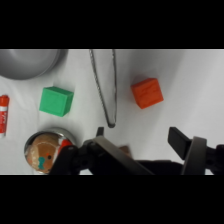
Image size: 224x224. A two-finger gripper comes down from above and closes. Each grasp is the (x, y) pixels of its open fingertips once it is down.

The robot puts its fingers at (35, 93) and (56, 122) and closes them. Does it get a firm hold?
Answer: No

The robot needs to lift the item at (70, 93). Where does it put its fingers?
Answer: [[54, 116], [63, 84]]

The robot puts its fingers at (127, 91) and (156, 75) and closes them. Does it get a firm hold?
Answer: Yes

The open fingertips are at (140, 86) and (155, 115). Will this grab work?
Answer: No

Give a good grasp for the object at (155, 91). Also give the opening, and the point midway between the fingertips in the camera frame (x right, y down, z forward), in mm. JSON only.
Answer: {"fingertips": [[129, 99], [156, 76]], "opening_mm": 89, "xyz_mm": [77, -64, 306]}

